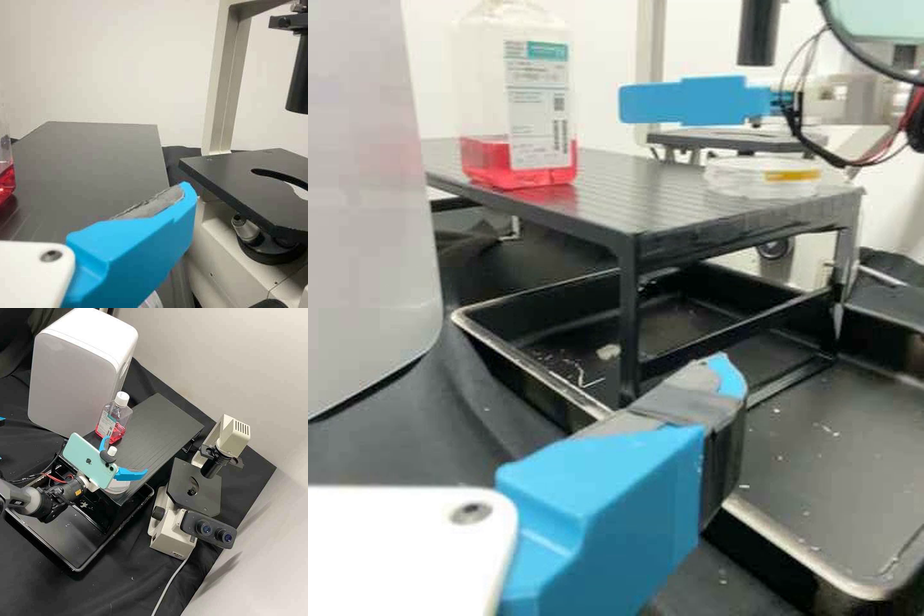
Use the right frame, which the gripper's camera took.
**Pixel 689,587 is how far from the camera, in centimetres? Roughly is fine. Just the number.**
27

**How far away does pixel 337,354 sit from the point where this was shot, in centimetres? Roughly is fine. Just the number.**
42

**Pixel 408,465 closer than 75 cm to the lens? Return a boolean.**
true

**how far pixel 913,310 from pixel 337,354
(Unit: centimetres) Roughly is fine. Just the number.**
54

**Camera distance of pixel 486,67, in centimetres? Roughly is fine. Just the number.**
41

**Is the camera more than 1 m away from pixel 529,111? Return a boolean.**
false

